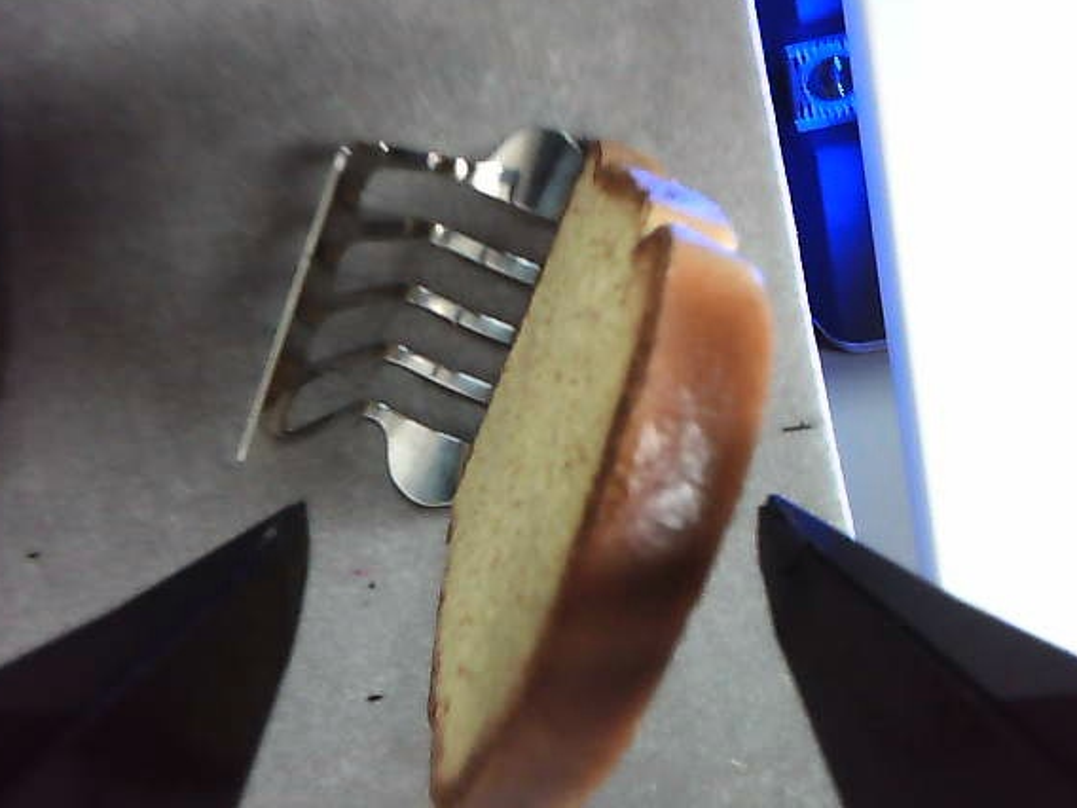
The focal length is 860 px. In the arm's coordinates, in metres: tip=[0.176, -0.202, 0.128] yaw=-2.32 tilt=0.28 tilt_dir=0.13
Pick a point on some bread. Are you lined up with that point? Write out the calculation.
Bread: at (577, 488)
Where the gripper would land: (533, 528)
Gap right in the image ≈ 0.010 m
Gap up in the image ≈ 0.015 m
Image right, in the arm's axes = (cos(yaw), sin(yaw)) = (cos(-2.32), sin(-2.32)) = (-0.681, -0.732)
Image up, in the arm's axes = (-sin(yaw), cos(yaw)) = (0.732, -0.681)
Move = gap right · image right + gap up · image up = 0.010 · (-0.681, -0.732) + 0.015 · (0.732, -0.681) = (0.004, -0.018) m
Target = tip + move = (0.176, -0.202) + (0.004, -0.018) = (0.180, -0.220) m
Length of the move = √(0.004² + (-0.018)²) = 0.018 m
Lined up (within 0.02 m)? 0.018 < 0.02, so yes
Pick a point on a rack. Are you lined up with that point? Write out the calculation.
Rack: at (440, 372)
Where the gripper would land: (533, 528)
Gap right in the image ≈ -0.055 m
Gap up in the image ≈ -0.002 m
Image right, in the arm's axes = (cos(yaw), sin(yaw)) = (cos(-2.32), sin(-2.32)) = (-0.681, -0.732)
Image up, in the arm's axes = (-sin(yaw), cos(yaw)) = (0.732, -0.681)
Move = gap right · image right + gap up · image up = -0.055 · (-0.681, -0.732) + (-0.002) · (0.732, -0.681) = (0.036, 0.042) m
Target = tip + move = (0.176, -0.202) + (0.036, 0.042) = (0.212, -0.160) m
Length of the move = √(0.036² + 0.042²) = 0.055 m
Lined up (within 0.02 m)? 0.055 ≥ 0.02, so no
